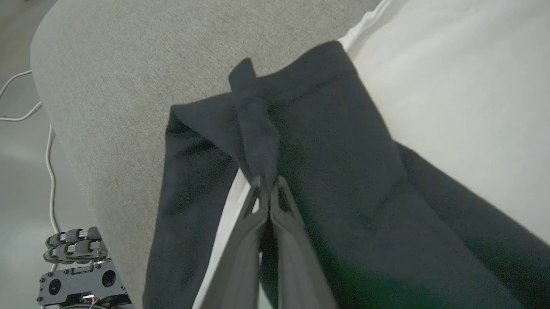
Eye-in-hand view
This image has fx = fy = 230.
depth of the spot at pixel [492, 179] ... 11.5 centimetres
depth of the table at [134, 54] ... 20.4 centimetres
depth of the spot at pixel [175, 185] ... 15.6 centimetres
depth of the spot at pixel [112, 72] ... 20.5 centimetres
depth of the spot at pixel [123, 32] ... 21.9 centimetres
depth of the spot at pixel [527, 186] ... 11.2 centimetres
